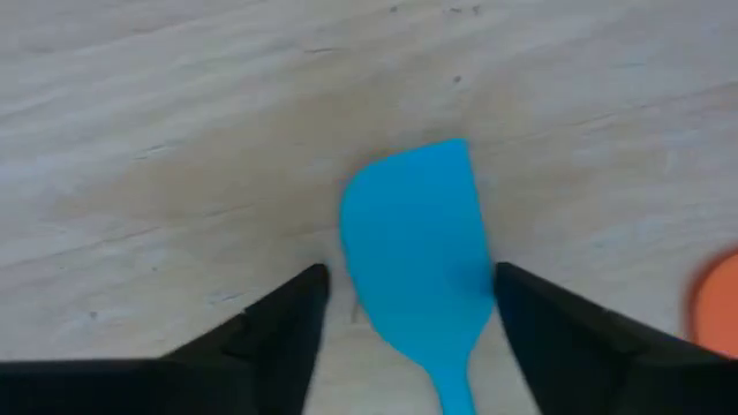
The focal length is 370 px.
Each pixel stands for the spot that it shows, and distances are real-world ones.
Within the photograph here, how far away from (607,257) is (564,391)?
5.5 cm

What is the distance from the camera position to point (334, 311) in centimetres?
11.2

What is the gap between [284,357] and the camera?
7.3cm

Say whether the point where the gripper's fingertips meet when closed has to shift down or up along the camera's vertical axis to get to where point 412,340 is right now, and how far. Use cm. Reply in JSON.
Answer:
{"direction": "down", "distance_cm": 1.9}

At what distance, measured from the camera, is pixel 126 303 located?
4.48 inches

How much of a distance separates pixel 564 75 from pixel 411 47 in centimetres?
4.1

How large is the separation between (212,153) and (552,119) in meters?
0.093

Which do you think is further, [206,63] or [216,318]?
[216,318]

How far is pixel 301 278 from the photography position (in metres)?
0.094

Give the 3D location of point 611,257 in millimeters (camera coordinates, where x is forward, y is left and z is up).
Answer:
(112, -72, -14)

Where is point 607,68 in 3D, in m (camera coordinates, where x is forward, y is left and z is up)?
(0.097, -0.062, 0.038)

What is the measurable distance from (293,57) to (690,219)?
0.122 meters

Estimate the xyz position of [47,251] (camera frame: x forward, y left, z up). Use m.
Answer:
(0.108, 0.095, -0.012)

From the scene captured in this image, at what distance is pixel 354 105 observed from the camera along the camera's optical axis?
0.325 feet

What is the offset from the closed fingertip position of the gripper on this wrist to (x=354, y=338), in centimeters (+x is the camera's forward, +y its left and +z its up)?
(0.6, 1.6, -2.1)

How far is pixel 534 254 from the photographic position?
111 millimetres

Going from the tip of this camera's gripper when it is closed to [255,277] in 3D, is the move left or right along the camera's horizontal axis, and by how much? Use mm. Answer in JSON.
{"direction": "left", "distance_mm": 45}

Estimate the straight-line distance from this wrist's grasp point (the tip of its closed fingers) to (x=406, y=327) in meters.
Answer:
0.015

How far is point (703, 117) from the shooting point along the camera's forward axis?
10.1cm

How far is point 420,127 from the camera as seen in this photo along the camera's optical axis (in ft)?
0.331

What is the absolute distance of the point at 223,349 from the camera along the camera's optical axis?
0.060m

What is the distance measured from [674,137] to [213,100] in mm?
126

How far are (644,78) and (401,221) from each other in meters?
0.075
